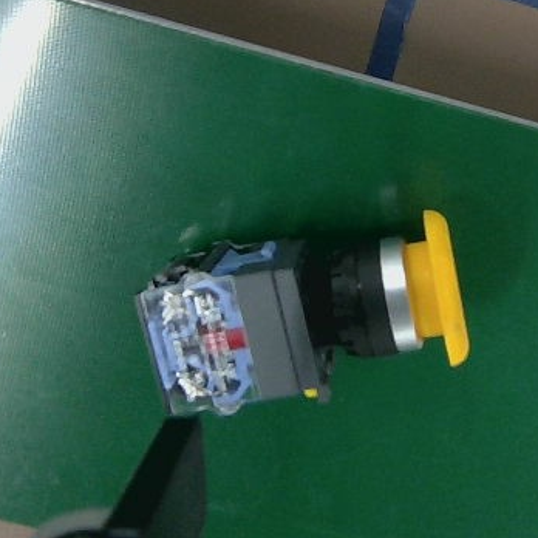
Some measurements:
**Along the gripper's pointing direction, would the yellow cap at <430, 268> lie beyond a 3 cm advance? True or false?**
False.

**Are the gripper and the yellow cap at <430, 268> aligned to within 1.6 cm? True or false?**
False.

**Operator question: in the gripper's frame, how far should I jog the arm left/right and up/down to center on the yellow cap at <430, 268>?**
0.4 cm to the right, then 3.3 cm up.

